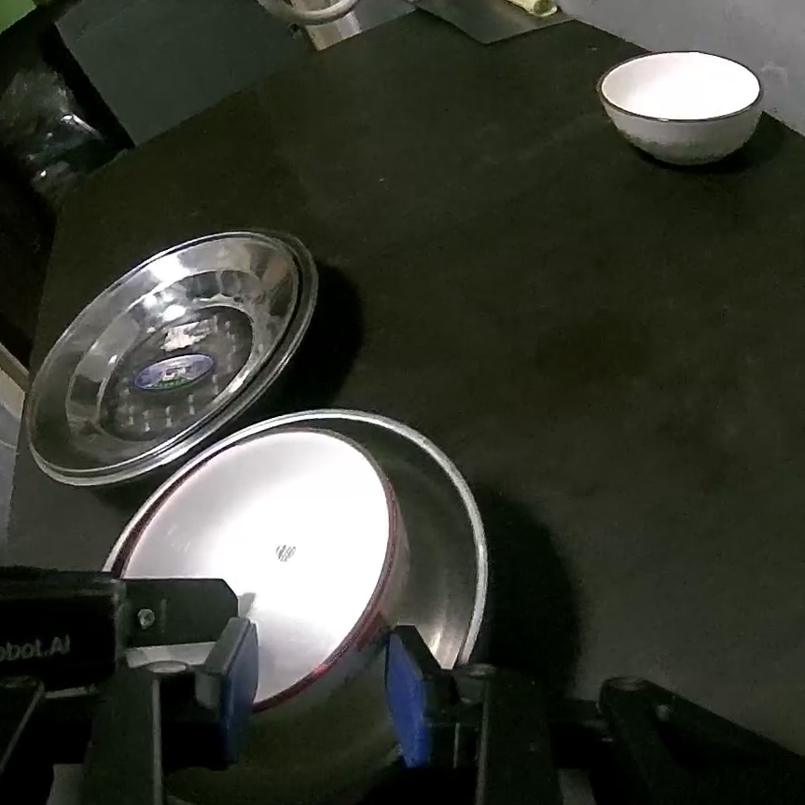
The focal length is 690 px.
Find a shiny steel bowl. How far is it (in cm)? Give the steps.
Location: (188, 337)
Edges: (38, 464), (301, 245)
Apparent size = √((301 − 38)² + (464 − 245)²) = 342 px
Physical size ≈ 16.1 cm
Distance from the camera = focal length × physical size / apparent size = 690 × 16.1 / 342 = 32.5 cm
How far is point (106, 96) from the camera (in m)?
1.099
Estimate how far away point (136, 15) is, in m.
0.994
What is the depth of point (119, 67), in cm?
106.2
